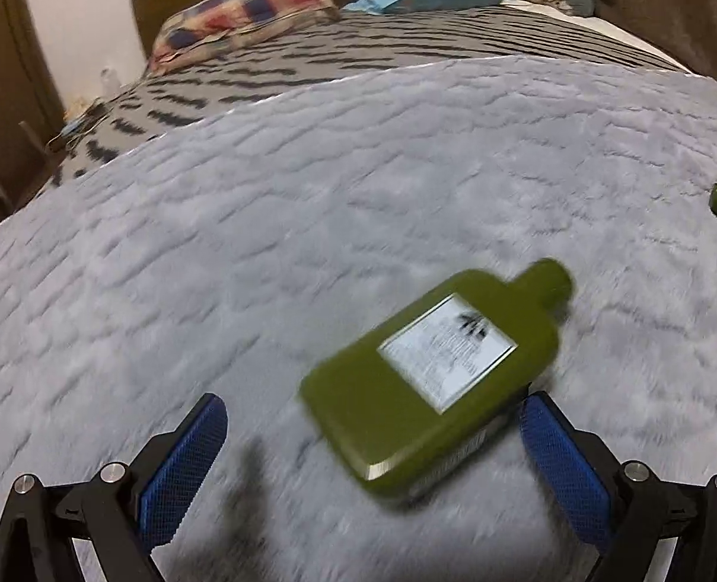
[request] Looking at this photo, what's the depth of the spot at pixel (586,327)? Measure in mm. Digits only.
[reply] 129
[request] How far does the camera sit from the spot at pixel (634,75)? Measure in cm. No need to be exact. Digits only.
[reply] 36
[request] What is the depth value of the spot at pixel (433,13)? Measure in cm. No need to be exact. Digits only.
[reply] 88
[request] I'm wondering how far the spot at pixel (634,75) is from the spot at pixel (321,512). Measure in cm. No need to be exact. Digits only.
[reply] 63
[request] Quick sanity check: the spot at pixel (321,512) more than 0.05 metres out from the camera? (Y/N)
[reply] Y
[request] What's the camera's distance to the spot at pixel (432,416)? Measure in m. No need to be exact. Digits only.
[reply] 0.09
